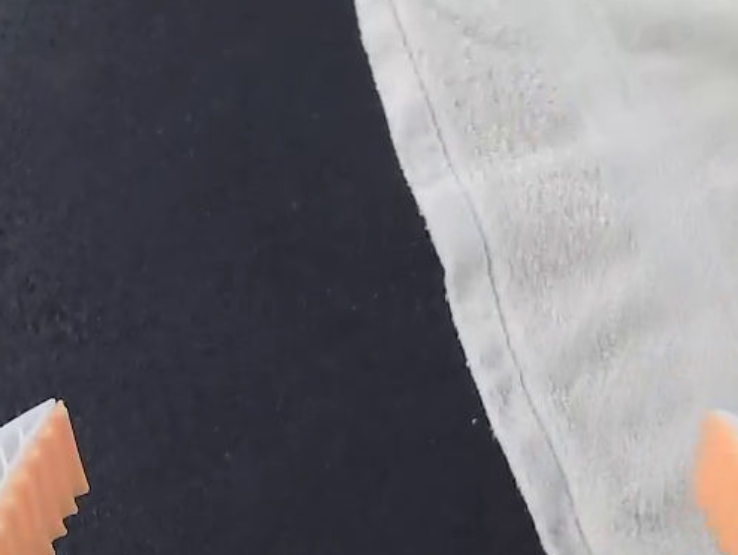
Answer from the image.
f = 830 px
[request] Judging from the image, how far is the towel at pixel x=683, y=216 from the point at x=484, y=111? [millimetres]
[reply] 73 mm
[request] what depth is the point at x=484, y=111 at
[millimetres]
[reply] 258 mm
[request] How far away does the point at x=643, y=507 sit from the point where this was shot? [millimetres]
[reply] 218 mm
[request] what depth is the towel at pixel x=683, y=216 at
[millimetres]
[reply] 247 mm
[request] Find the distance between the point at x=244, y=286 and the point at x=44, y=177. [millimetres]
[reply] 80 mm
[request] The point at x=423, y=172 closer than the point at x=574, y=539? Reply YES or NO.
[reply] NO
[request] need distance the point at x=574, y=539 to the point at x=423, y=172
[millimetres]
[reply] 118 mm
[request] How far is the point at x=244, y=286 from me, looking through this camera? [millimetres]
[reply] 240 mm
